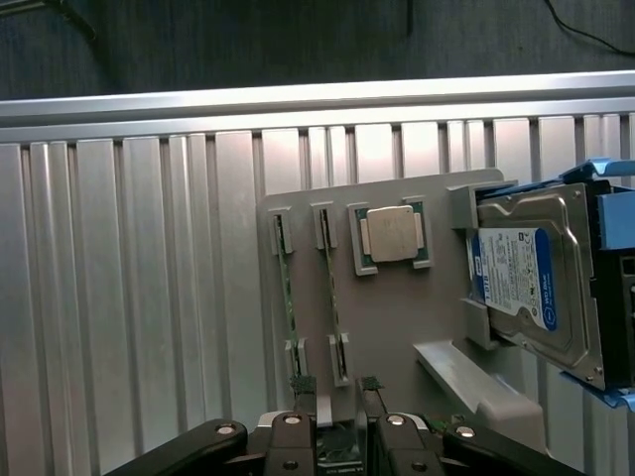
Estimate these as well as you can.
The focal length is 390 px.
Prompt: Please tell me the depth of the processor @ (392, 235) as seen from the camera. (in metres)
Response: around 0.315 m

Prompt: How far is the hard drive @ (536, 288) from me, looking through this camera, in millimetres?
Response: around 229 mm

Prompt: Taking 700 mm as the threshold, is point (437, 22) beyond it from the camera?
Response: yep

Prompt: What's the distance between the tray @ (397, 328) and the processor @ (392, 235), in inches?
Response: around 3.2 in

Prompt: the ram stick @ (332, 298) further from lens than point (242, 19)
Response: nope

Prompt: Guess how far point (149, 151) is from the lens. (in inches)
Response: around 13.1 in

